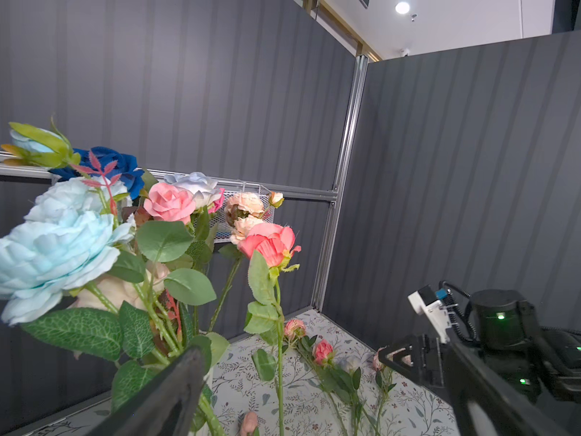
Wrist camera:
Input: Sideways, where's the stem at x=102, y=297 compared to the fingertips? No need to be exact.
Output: Left by 6 inches.
